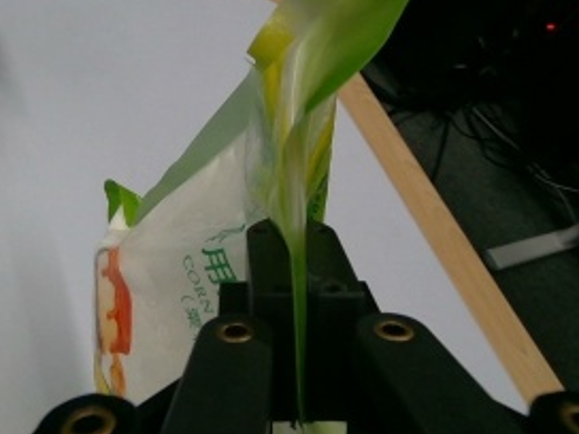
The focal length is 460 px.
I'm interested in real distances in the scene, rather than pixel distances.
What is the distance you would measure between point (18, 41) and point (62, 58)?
0.04m

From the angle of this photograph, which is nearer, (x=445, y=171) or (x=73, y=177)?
(x=73, y=177)

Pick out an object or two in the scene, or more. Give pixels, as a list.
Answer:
- bag (299, 181)

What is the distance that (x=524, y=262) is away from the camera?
1.65 metres

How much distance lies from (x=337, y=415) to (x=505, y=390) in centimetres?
39.0

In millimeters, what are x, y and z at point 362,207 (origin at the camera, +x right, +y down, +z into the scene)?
(68, -9, 448)

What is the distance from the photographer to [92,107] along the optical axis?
377 mm

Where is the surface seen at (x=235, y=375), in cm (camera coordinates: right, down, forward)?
(-0.7, 2.1, 6.0)

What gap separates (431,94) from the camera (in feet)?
5.89

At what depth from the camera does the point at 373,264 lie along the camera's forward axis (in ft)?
1.38

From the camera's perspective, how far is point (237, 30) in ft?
1.66

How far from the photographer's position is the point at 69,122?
0.36m

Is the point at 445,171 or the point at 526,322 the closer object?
the point at 526,322

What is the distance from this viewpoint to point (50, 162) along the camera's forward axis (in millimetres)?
337

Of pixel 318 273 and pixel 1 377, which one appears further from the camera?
pixel 1 377

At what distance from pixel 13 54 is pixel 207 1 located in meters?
0.22

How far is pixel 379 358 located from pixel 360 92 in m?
0.52

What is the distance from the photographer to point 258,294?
7.8 cm
